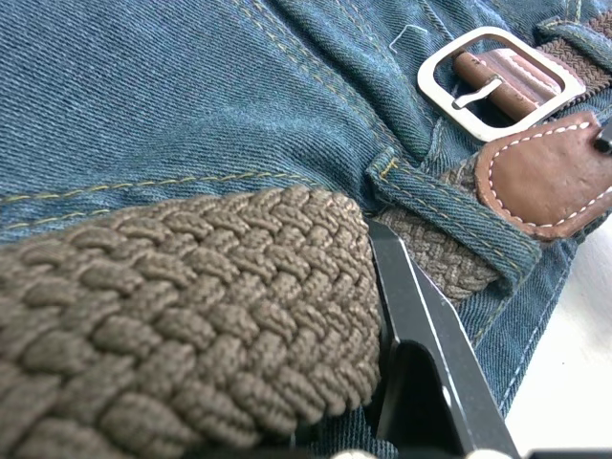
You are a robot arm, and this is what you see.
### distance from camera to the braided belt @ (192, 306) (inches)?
Close to 2 inches.

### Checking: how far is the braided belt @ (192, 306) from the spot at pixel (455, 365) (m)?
~0.04 metres

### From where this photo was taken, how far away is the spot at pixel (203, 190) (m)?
0.08 metres from the camera.

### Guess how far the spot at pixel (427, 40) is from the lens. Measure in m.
Its depth is about 0.13 metres.

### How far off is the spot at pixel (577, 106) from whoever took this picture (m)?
That's 0.13 metres.

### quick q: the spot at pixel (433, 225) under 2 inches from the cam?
No

